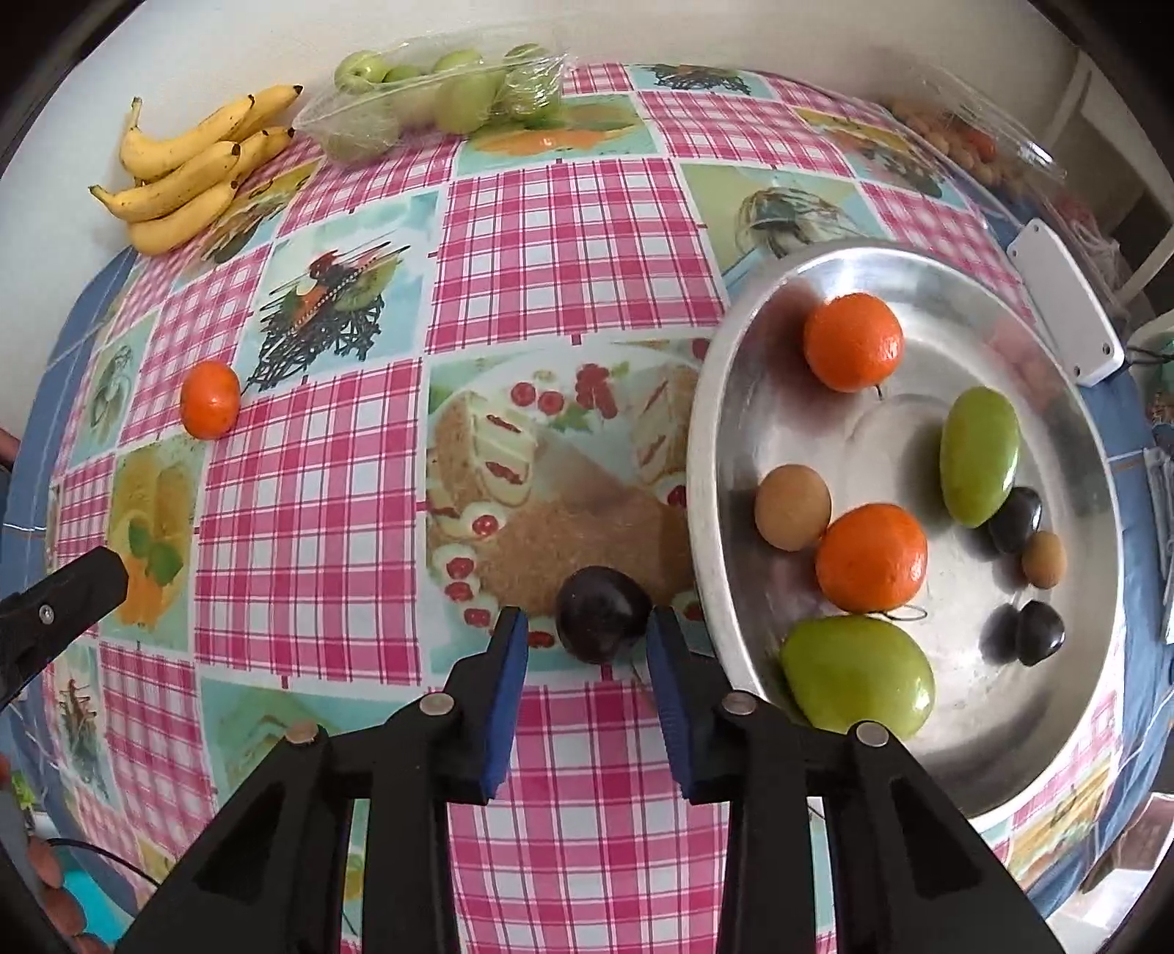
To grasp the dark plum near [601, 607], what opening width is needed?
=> Around 1.1 in
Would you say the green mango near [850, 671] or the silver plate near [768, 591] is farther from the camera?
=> The silver plate
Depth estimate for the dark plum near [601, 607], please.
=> Around 4.8 in
